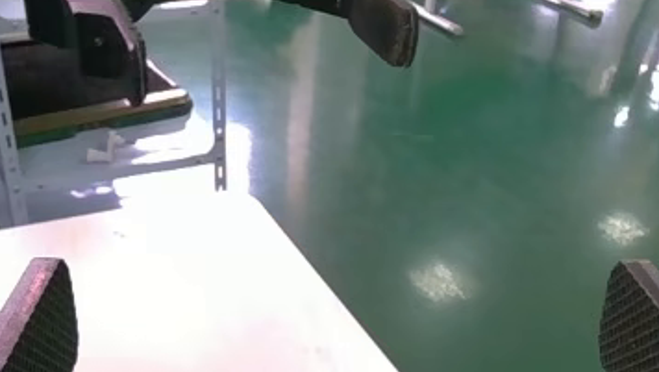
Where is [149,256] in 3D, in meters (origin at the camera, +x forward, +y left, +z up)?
(0.973, 0.221, -0.086)

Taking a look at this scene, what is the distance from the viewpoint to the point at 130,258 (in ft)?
3.187

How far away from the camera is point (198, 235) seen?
1016 millimetres

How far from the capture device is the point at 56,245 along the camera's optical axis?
0.986 meters

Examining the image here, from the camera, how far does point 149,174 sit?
150.7 centimetres

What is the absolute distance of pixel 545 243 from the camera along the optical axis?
1.827 m

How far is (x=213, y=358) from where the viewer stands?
0.832m

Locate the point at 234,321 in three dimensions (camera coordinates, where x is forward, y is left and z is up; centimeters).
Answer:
(88.2, 10.6, -15.0)

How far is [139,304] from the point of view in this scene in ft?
2.943

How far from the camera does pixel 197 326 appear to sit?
0.872 metres

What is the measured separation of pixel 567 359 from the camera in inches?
59.47

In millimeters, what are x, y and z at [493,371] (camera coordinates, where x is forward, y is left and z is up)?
(1476, -297, -339)
